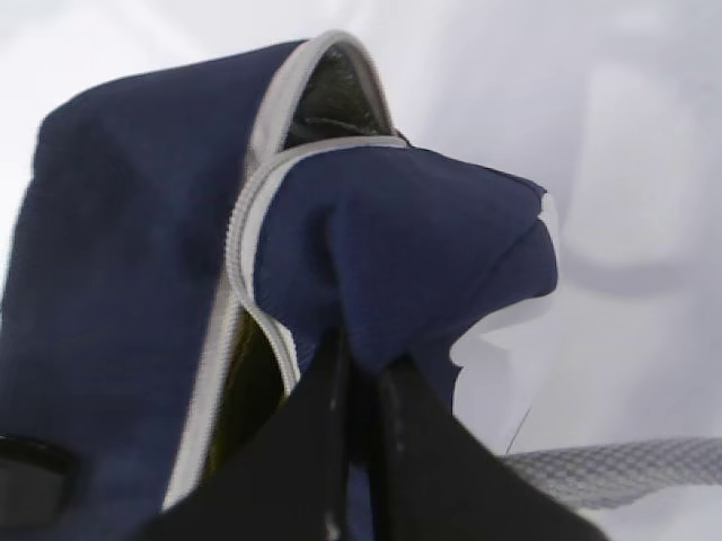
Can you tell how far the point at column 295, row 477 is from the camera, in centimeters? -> 6.8
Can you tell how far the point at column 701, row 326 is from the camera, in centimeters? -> 33.0
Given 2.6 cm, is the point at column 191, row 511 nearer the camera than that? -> No
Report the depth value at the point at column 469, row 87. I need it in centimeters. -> 38.8
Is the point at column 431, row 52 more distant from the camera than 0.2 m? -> Yes
